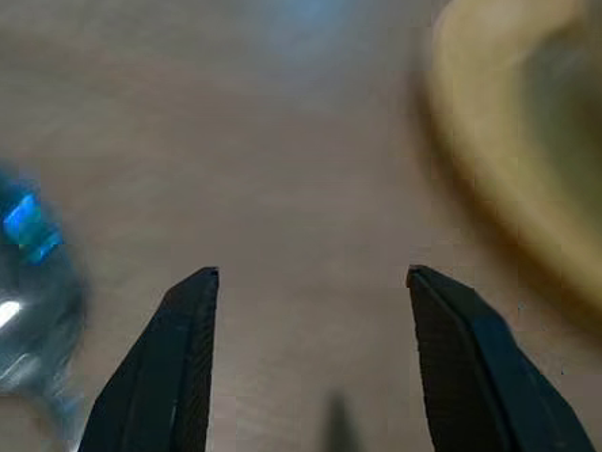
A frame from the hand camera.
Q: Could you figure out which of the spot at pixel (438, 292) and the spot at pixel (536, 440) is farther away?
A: The spot at pixel (438, 292) is more distant.
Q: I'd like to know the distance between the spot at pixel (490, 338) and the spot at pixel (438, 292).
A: It comes to 0.5in.
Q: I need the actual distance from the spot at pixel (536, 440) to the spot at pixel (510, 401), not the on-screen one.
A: My estimate is 0.2in.
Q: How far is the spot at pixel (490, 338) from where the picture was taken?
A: The depth is 3.3in.
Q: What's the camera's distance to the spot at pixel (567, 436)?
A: It's roughly 2.8in from the lens.
